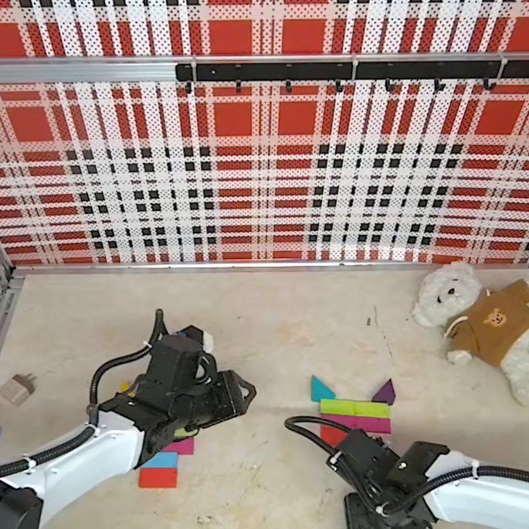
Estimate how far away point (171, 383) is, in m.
0.699
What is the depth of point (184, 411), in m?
0.745
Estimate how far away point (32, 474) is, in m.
0.500
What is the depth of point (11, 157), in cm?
106.5
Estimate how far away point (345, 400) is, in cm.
102.2
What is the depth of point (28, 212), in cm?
116.9
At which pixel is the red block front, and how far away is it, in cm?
(147, 478), 92.8 cm
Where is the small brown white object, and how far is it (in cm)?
(18, 389), 101.3 cm
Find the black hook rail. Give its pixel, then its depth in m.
(187, 74), 0.899 m
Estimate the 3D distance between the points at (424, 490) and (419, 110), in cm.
69.3
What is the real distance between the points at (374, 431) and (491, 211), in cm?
54.3
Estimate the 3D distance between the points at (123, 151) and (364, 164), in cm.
46.1
